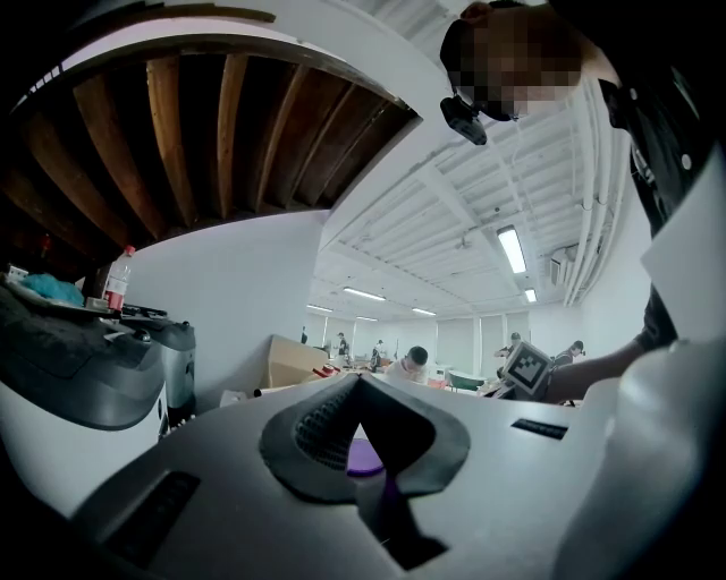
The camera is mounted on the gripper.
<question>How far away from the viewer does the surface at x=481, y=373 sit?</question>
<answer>The depth of the surface at x=481, y=373 is 4237 mm.</answer>
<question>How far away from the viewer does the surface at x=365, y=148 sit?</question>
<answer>The depth of the surface at x=365, y=148 is 1085 mm.</answer>
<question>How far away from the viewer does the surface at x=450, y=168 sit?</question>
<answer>The depth of the surface at x=450, y=168 is 1181 mm.</answer>
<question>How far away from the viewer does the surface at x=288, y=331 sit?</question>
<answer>The depth of the surface at x=288, y=331 is 1409 mm.</answer>
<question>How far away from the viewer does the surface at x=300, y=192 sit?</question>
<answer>The depth of the surface at x=300, y=192 is 1396 mm.</answer>
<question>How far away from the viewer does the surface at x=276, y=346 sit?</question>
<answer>The depth of the surface at x=276, y=346 is 1249 mm.</answer>
